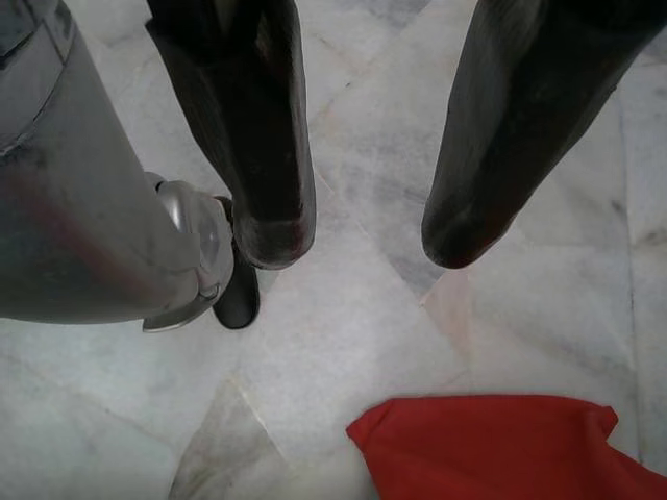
Question: From where the camera stands, is the pillow located at column 501, row 447 or point column 42, row 266 closer?
A: the pillow located at column 501, row 447
B: point column 42, row 266
Answer: B

Question: From where the camera stands, is point column 335, row 370 or point column 191, row 231 closer?
A: point column 335, row 370
B: point column 191, row 231
Answer: B

Question: From where the camera stands, is point column 448, row 444 or point column 347, row 24 closer?
A: point column 448, row 444
B: point column 347, row 24
Answer: A

Question: From where the camera stands, is point column 217, row 363 or point column 522, row 196 closer?
A: point column 522, row 196
B: point column 217, row 363
Answer: A

Question: Measure how far point column 191, row 231 and the pillow located at column 501, row 447 are from each other.
A: 41.9 centimeters
B: 21.8 centimeters
Answer: A

Question: Point column 522, row 196 from point column 347, row 24, distance?
A: 12.1 centimeters
B: 39.0 centimeters
C: 21.7 centimeters
D: 69.9 centimeters
Answer: D

